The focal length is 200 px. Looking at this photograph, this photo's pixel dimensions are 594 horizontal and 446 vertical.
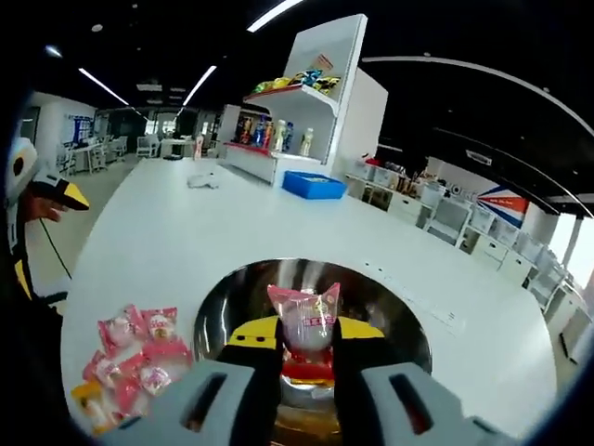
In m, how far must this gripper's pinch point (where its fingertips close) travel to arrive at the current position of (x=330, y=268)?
0.099

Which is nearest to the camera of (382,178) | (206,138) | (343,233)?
(343,233)

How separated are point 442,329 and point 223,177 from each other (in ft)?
3.459

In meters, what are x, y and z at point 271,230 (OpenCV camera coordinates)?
(-0.086, 0.018, 0.488)

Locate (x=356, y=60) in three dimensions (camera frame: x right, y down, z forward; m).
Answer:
(0.320, -1.020, 0.878)

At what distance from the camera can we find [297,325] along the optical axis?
100mm

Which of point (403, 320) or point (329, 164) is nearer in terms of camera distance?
point (403, 320)

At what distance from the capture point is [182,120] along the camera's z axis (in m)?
5.291

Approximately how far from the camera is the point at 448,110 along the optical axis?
8.437 feet

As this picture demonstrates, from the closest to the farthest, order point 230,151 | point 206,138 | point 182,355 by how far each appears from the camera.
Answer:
1. point 182,355
2. point 230,151
3. point 206,138

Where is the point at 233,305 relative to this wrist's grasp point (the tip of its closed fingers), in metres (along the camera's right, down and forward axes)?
(-0.077, 0.018, 0.030)

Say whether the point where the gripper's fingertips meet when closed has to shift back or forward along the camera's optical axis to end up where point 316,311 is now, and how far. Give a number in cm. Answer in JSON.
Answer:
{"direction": "back", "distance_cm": 2.4}

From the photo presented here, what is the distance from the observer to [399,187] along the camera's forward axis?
7.296 feet

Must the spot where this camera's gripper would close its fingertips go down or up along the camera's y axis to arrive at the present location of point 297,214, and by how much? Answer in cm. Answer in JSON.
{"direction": "up", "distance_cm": 8.7}

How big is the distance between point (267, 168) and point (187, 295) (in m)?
0.814

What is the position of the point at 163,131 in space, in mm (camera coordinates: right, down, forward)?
(-5017, -3258, 4986)

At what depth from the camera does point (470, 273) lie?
0.476m

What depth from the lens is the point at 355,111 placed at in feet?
8.260

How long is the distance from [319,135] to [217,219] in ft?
2.795

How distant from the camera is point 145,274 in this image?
8.91 inches

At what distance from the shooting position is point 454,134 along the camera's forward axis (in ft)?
11.003

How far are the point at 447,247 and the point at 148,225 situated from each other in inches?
41.09

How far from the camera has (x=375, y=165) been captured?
2472 millimetres

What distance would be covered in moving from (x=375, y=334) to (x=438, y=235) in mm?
2226

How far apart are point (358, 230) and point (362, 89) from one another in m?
2.882

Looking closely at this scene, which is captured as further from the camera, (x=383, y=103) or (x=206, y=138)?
(x=206, y=138)

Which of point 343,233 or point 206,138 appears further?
point 206,138
